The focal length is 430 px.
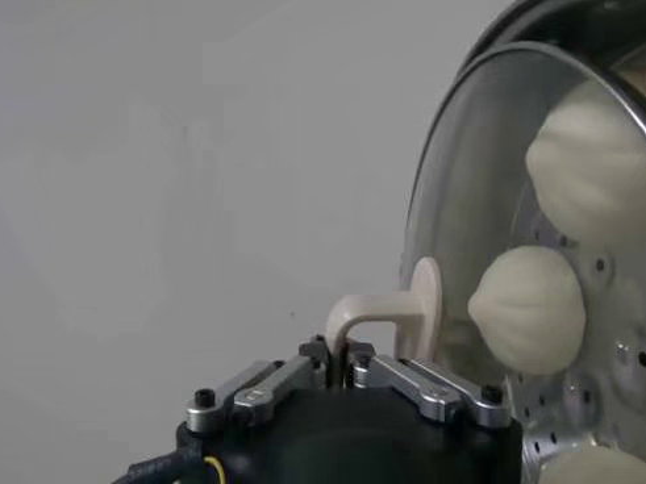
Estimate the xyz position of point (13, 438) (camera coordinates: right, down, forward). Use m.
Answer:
(-0.407, 0.259, 0.550)

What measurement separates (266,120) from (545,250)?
36.8cm

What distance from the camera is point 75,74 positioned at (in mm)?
517

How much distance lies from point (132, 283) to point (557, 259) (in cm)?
47.6

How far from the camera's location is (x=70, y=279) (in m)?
0.536

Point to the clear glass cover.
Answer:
(445,165)

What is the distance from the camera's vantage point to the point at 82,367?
1.790 ft

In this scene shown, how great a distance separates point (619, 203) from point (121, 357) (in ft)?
1.819

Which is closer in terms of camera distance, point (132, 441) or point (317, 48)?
point (317, 48)

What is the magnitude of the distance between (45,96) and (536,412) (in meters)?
0.608

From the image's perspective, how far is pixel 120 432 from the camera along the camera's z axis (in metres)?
0.554

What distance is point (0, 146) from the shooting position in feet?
1.712

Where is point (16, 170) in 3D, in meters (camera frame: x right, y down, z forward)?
(-0.382, -0.089, 0.524)

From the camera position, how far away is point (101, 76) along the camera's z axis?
0.518 metres

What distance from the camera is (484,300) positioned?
0.259 m

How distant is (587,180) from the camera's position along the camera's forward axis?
17.8 centimetres
